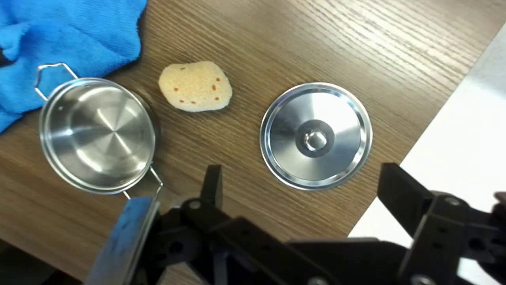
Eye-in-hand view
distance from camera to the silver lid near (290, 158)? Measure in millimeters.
About 271 mm
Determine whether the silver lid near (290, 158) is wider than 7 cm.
Yep
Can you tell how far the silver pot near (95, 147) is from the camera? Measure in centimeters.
About 26.7 cm
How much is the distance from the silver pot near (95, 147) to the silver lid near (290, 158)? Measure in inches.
About 7.1 in
